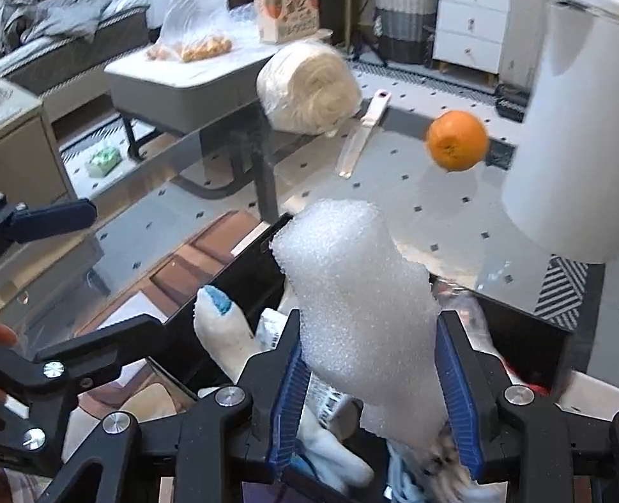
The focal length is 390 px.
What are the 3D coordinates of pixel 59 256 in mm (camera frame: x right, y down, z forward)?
(-250, 9, 332)

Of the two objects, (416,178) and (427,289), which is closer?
(427,289)

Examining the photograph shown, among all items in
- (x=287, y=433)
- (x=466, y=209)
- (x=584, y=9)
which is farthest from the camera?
(x=466, y=209)

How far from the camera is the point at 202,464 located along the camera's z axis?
0.203 ft

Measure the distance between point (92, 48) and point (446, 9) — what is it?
1662 mm

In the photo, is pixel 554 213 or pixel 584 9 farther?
pixel 554 213

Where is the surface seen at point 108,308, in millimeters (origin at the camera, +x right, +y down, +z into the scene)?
(-160, 46, 280)

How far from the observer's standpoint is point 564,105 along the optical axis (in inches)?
9.30

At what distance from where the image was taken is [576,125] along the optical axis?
0.23m

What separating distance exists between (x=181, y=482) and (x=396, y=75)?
2076 mm

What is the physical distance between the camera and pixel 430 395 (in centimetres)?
12.3

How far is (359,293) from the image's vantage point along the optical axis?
0.11 metres

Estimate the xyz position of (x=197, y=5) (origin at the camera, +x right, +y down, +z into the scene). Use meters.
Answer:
(-0.364, -0.712, 0.969)

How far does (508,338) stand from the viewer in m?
0.18

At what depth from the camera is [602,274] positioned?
0.907 feet

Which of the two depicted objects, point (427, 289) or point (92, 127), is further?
point (92, 127)

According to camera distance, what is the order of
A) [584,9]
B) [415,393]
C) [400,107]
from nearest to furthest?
1. [415,393]
2. [584,9]
3. [400,107]

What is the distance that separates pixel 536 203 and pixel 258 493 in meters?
0.31

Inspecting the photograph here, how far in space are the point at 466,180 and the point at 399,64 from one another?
1.83m

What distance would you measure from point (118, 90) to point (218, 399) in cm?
132.9

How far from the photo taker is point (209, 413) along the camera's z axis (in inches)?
3.00

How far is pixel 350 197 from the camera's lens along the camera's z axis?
36.7cm

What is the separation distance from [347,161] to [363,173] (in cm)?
2.9
